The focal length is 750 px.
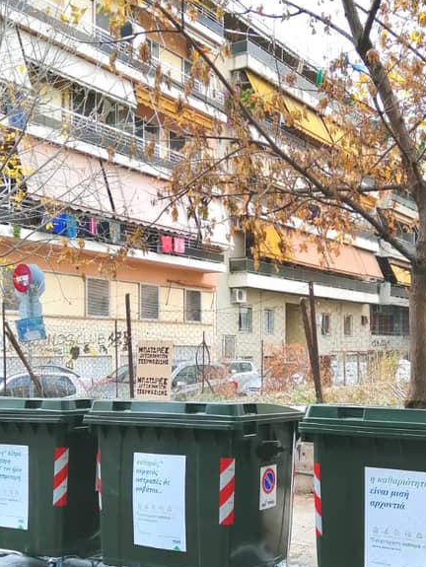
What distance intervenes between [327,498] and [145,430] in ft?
4.72

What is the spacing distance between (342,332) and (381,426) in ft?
119

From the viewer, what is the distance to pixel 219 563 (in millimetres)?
4877

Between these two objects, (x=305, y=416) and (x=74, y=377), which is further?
(x=74, y=377)

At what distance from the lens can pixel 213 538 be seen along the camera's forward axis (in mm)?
4916

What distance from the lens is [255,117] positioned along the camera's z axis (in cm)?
681

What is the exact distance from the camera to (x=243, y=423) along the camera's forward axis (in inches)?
195

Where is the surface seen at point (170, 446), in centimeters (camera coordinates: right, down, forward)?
(-30, 114, 521)

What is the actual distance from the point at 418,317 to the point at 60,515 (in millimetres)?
3387

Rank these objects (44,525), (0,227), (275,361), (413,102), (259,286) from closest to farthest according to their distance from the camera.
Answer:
(44,525), (413,102), (275,361), (0,227), (259,286)

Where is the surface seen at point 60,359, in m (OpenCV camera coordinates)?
(-2.81, 1.41, 14.04)

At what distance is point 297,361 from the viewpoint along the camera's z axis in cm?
1283

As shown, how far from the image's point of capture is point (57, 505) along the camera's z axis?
5.72m

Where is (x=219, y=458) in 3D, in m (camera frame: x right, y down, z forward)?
(0.04, 1.17, 4.98)

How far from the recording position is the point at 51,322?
22.9m

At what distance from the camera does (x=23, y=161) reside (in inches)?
530

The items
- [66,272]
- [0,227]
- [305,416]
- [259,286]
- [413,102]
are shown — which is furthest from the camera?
[259,286]

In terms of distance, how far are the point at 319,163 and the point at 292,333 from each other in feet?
98.9

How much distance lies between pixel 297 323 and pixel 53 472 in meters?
31.8

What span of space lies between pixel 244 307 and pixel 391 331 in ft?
53.7

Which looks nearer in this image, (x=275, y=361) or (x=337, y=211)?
(x=337, y=211)

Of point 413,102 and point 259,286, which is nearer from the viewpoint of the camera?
point 413,102

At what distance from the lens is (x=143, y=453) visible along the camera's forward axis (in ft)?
17.4
